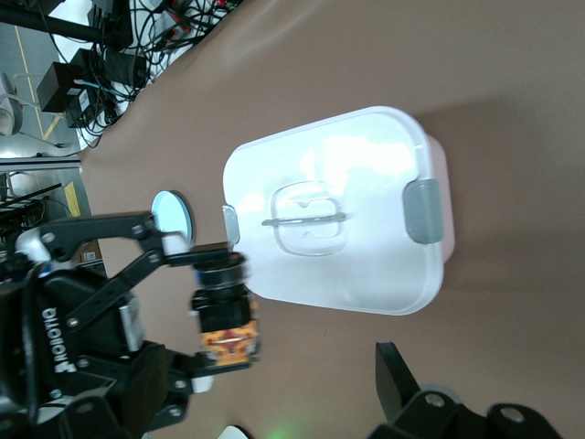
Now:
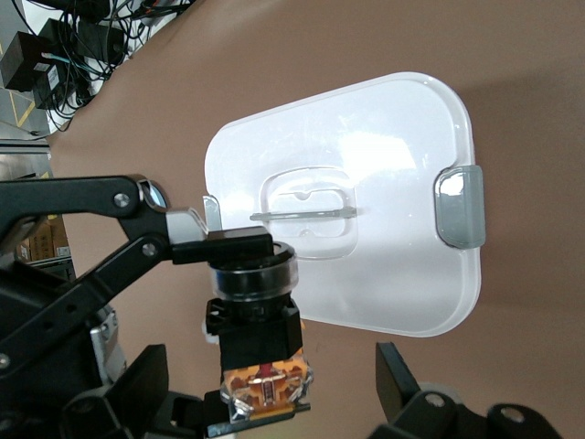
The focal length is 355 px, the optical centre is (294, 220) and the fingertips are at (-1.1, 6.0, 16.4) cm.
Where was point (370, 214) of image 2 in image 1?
[357, 218]
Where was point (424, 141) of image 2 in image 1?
[394, 160]
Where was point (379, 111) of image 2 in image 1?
[359, 137]
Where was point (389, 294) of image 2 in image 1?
[373, 282]
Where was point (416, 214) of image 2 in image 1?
[391, 218]
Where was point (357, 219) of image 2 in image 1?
[347, 223]
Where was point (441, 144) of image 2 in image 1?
[407, 163]
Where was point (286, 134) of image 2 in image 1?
[289, 155]
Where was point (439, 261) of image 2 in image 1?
[409, 254]
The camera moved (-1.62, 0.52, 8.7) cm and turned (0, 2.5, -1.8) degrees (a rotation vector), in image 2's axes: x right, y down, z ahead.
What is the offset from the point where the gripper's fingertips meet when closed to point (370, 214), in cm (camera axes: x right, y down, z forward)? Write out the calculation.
In image 1: (357, 218)
Lens distortion: small
With the camera's turn undone = (357, 218) rotated by (0, -2.5, 1.8) degrees = (341, 220)
Disparity in x = 341 - 370 = -29 px
Pixels from centre = 341 - 294 = 47 px
Depth = (focal length * move right - pixels from centre * move ahead) / disparity = (355 * (-1.62) - 47 * 8.7) / (-29) = (-575.1 - 408.9) / (-29) = -984 / (-29) = 33.9 cm
Right of the camera = (x - centre x) * depth / focal length = (370 - 294) * 33.9 / 355 = 7.3 cm
Down from the camera = (y - centre y) * depth / focal length = (214 - 220) * 33.9 / 355 = -0.6 cm
From the fingertips = (right, down, depth) - fingertips = (7.3, -0.6, 33.9) - (-1.1, 6.0, 16.4) = (8.4, -6.6, 17.5) cm
Between the fingers? no
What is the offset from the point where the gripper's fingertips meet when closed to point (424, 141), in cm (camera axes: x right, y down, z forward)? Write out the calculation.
In image 1: (394, 160)
Lens distortion: small
With the camera's turn undone = (394, 160) rotated by (0, -2.5, 1.8) degrees = (379, 164)
Disparity in x = 379 - 424 = -45 px
Pixels from centre = 379 - 294 = 85 px
Depth = (focal length * move right - pixels from centre * move ahead) / disparity = (355 * (-1.62) - 85 * 8.7) / (-45) = (-575.1 - 739.5) / (-45) = -1314.6 / (-45) = 29.2 cm
Right of the camera = (x - centre x) * depth / focal length = (424 - 294) * 29.2 / 355 = 10.7 cm
Down from the camera = (y - centre y) * depth / focal length = (141 - 220) * 29.2 / 355 = -6.5 cm
From the fingertips = (right, down, depth) - fingertips = (10.7, -6.5, 29.2) - (-1.1, 6.0, 16.4) = (11.8, -12.5, 12.8) cm
Between the fingers? no
